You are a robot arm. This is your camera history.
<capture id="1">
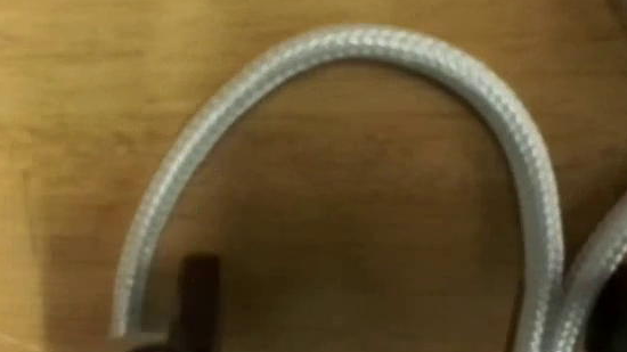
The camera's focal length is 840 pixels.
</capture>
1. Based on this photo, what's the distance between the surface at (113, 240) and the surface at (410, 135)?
Approx. 5.9 cm.
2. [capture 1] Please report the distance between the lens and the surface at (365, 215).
Approx. 15.8 cm.
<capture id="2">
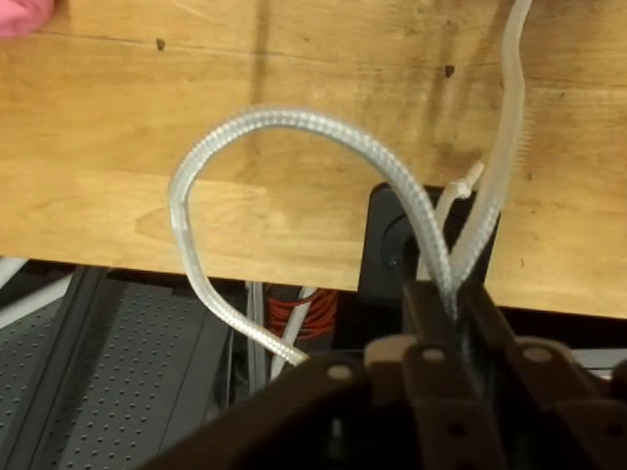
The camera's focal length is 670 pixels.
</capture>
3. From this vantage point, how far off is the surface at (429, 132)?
Approx. 37.1 cm.
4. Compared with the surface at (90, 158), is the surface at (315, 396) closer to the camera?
Yes.
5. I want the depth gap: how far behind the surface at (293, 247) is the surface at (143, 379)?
Approx. 78.1 cm.
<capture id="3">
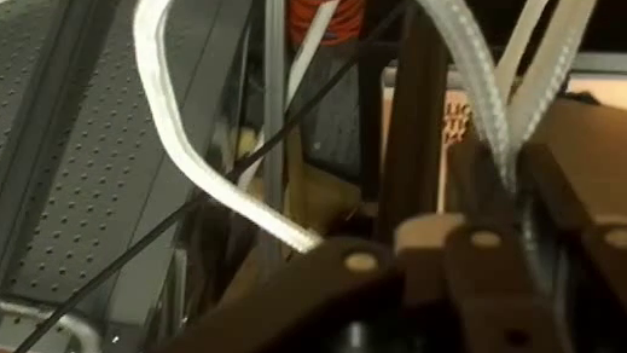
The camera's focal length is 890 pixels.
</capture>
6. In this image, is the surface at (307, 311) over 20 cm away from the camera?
No.
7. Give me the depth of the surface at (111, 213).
Approx. 122.2 cm.
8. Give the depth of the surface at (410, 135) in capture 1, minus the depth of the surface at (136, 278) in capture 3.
-99.6 cm.
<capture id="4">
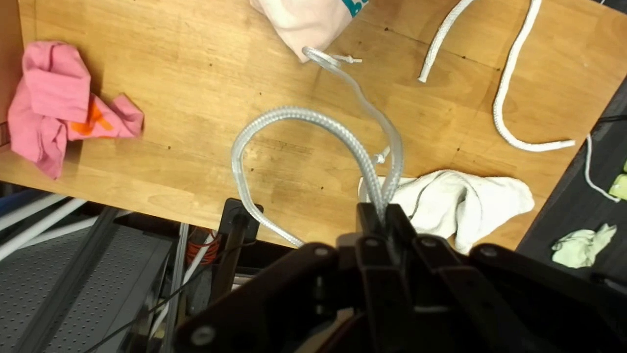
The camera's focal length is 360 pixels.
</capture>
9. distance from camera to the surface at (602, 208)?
Approx. 189.2 cm.
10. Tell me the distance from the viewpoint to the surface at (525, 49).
Approx. 61.6 cm.
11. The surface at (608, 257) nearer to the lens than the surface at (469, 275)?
No.
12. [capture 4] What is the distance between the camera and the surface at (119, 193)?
Approx. 68.2 cm.
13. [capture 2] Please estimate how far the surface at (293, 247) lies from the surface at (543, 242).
Approx. 15.3 cm.
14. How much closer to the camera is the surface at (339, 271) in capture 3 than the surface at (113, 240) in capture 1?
3.9 cm.
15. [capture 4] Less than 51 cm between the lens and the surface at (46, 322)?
No.
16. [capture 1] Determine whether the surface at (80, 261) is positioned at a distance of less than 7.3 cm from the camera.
No.
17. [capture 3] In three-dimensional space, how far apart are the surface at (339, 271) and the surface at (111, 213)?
Approx. 113.7 cm.
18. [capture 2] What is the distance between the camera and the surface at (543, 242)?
Approx. 40.2 cm.
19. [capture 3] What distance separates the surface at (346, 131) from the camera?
Approx. 190.2 cm.
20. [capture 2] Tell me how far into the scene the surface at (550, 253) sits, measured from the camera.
Approx. 40.5 cm.
